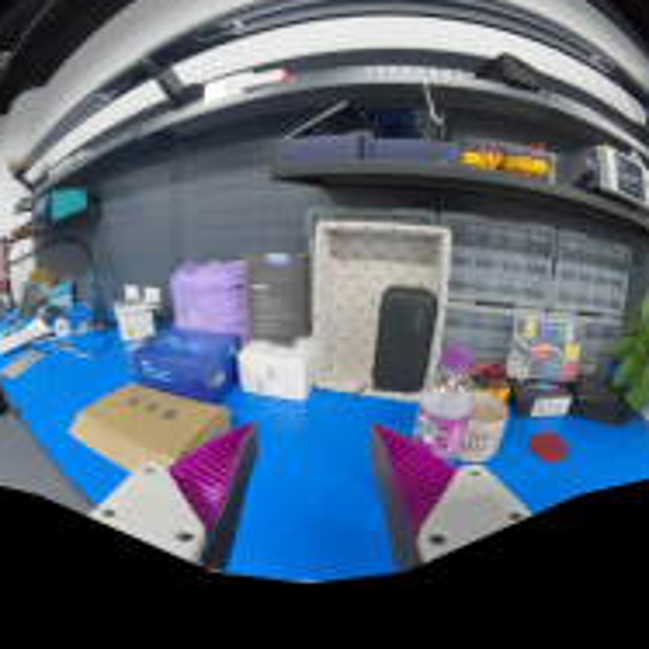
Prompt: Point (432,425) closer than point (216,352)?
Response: Yep

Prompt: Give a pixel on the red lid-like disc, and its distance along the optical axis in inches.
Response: (550,445), 16 in

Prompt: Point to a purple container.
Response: (213,296)

